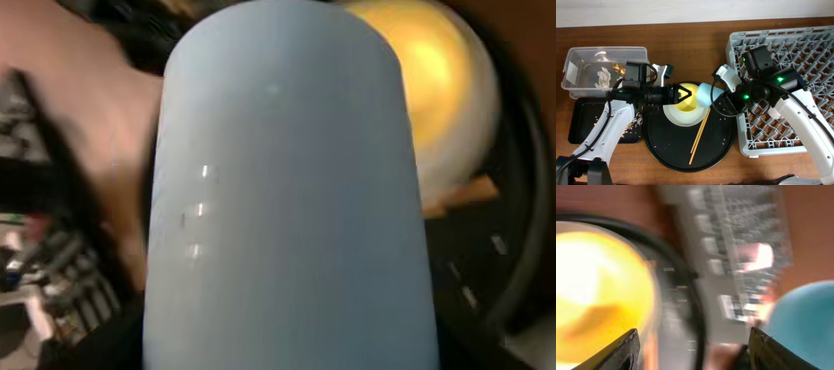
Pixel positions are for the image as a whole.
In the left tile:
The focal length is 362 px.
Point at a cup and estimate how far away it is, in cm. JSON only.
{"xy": [286, 192], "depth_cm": 6.5}
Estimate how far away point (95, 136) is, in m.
0.467
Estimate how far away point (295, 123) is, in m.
0.069
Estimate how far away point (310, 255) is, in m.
0.062
